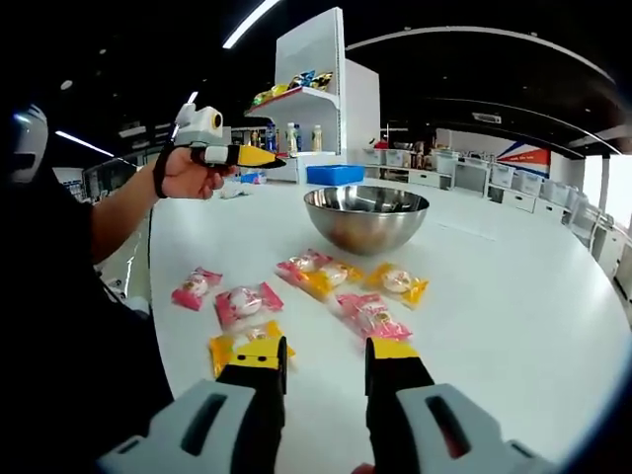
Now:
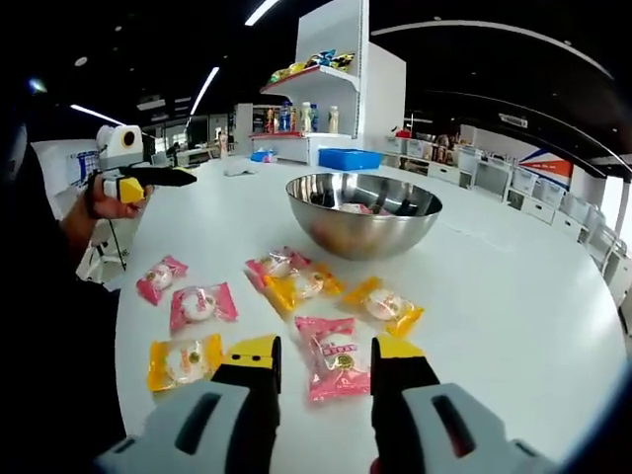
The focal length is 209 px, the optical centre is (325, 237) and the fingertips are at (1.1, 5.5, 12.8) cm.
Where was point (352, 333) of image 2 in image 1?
[380, 301]
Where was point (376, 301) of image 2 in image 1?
[392, 278]
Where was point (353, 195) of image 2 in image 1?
[354, 203]
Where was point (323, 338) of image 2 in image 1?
[361, 305]
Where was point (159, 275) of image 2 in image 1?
[197, 283]
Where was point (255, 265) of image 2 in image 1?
[286, 265]
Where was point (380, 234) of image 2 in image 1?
[385, 228]
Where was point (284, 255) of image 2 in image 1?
[310, 255]
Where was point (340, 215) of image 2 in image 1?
[353, 215]
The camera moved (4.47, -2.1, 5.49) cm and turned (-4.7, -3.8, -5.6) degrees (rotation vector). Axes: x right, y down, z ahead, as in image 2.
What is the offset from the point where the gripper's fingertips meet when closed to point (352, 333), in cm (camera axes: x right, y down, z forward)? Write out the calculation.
Same point in image 1: (380, 301)
Lens distortion: small
With the camera's turn undone = (380, 301) rotated by (4.7, 3.8, 5.6) degrees = (388, 289)
Disparity in y = 289 - 333 = -44 px
Pixels from centre = 289 - 237 = 52 px
Depth = (focal length × move down - pixels from centre × move ahead) / disparity = (209 × (-2.1) - 52 × 5.49) / (-44) = (-438.9 - 285.48) / (-44) = -724.38 / (-44) = 16.5 cm
Right of the camera ≈ 2.4 cm
Down from the camera ≈ 8.2 cm
From the fingertips = (right, down, depth) - fingertips = (2.4, 8.2, 16.5) - (1.1, 5.5, 12.8) = (1.3, 2.7, 3.7) cm
Between the fingers? no
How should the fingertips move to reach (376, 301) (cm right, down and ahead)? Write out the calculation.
Same point in image 1: (392, 278)
Lens distortion: small
With the camera's turn undone = (392, 278) rotated by (4.7, 3.8, 5.6) degrees = (403, 268)
Disparity in y = 268 - 301 = -33 px
Pixels from centre = 268 - 237 = 31 px
Depth = (focal length × move down - pixels from centre × move ahead) / disparity = (209 × (-2.1) - 31 × 5.49) / (-33) = (-438.9 - 170.19) / (-33) = -609.09 / (-33) = 18.5 cm
Right of the camera ≈ 4.8 cm
Down from the camera ≈ 6.0 cm
From the fingertips = (right, down, depth) - fingertips = (4.8, 6.0, 18.5) - (1.1, 5.5, 12.8) = (3.7, 0.5, 5.7) cm
Between the fingers? no
